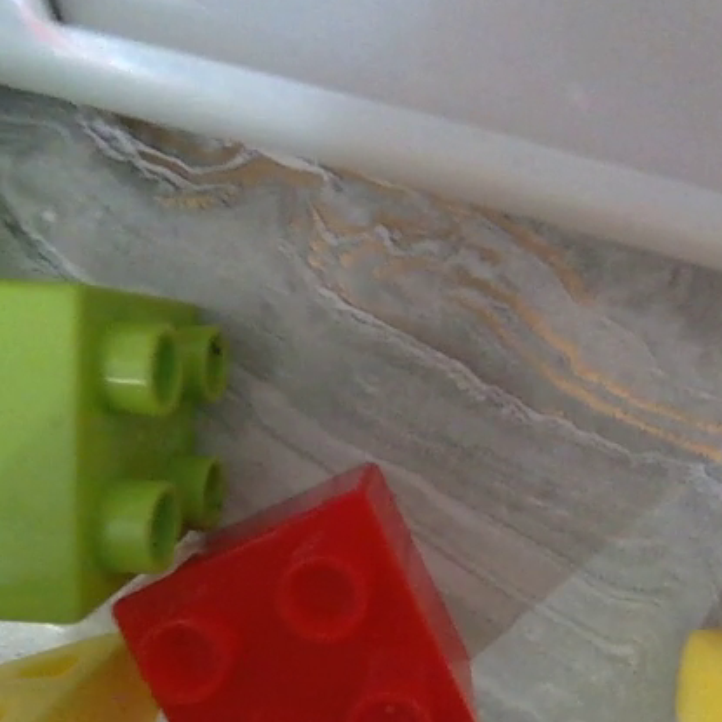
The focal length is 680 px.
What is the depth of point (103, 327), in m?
0.063
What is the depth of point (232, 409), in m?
0.091
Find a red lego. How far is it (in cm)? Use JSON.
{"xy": [300, 656], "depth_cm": 7.2}
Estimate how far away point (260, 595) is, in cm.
7.2
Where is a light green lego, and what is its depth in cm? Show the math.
Pixel: (2, 442)
Endpoints: (33, 621), (49, 282)
Apparent size = √((49 − 33)² + (621 − 282)²) = 339 px
Actual size ≈ 3.1 cm
Distance from the camera = focal length × actual size / apparent size = 680 × 3.1 / 339 = 6.2 cm
